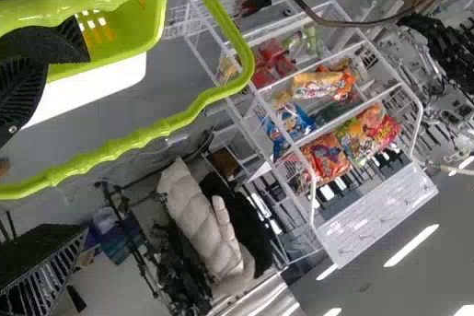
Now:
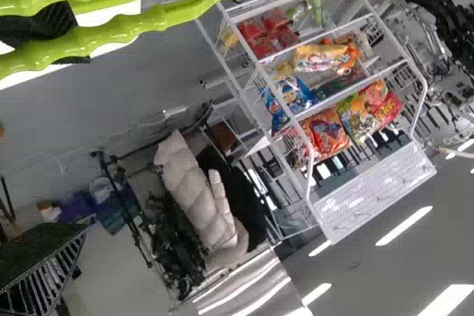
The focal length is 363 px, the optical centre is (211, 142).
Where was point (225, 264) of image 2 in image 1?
[233, 292]
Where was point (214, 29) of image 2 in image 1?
[214, 62]
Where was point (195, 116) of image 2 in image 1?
[197, 143]
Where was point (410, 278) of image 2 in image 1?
[421, 300]
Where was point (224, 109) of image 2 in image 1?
[225, 135]
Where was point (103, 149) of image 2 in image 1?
[107, 179]
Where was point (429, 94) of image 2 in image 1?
[426, 113]
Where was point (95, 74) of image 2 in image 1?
[98, 108]
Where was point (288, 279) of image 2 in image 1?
[296, 305]
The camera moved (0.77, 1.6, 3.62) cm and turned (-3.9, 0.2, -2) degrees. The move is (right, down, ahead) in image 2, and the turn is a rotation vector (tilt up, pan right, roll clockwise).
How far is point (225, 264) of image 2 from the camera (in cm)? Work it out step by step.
Match in image 1: (233, 292)
Lens distortion: small
Without the rotation = (233, 292) rotated by (3.9, -0.2, 2) degrees = (226, 264)
Shift in x = 226 - 225 = 1 px, too small to triangulate
Depth: about 336.9 cm
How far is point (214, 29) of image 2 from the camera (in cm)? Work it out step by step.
Match in image 1: (214, 62)
Lens distortion: small
Without the rotation = (214, 62) rotated by (3.9, -0.2, 2) degrees = (216, 36)
Shift in y = 36 - 29 = 7 px, too small to triangulate
Depth: about 240.1 cm
